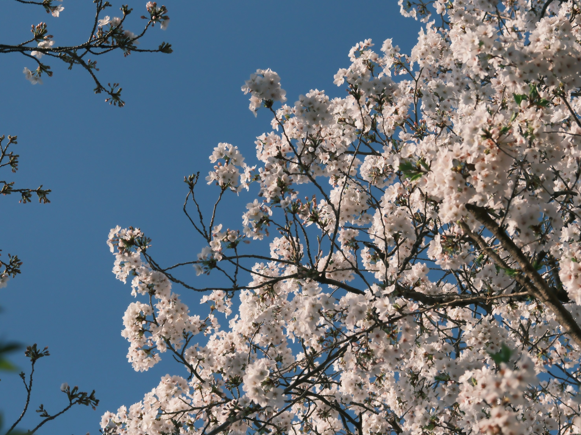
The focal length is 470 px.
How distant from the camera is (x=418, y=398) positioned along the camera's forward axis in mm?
5602

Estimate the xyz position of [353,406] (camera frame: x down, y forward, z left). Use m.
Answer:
(2.73, 6.79, -0.92)

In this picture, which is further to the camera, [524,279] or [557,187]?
[557,187]

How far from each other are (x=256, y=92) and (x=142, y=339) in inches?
152

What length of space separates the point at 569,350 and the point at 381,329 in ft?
14.9

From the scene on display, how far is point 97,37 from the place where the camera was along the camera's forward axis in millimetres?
5518

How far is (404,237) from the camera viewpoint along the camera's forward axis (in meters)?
5.37

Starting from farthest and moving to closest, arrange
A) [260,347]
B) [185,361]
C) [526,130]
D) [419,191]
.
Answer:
1. [260,347]
2. [185,361]
3. [419,191]
4. [526,130]

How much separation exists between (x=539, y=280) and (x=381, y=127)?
3.81 m

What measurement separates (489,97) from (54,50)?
17.7ft

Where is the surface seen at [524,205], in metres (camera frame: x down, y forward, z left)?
(-0.10, 3.97, -2.04)

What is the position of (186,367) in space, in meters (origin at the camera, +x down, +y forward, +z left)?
(1.87, 6.00, 1.29)

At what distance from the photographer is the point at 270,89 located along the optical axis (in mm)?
5138

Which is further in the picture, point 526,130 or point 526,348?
point 526,348

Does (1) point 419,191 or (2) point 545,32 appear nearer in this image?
(2) point 545,32

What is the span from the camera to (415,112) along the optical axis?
6414 mm

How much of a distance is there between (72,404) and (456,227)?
183 inches

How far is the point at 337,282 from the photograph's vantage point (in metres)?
5.27

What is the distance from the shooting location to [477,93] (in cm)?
548

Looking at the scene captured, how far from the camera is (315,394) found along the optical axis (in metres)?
5.17

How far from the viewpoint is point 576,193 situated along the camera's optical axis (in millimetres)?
3972

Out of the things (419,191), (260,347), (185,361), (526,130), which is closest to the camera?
(526,130)

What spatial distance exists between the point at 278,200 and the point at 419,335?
7.36 ft
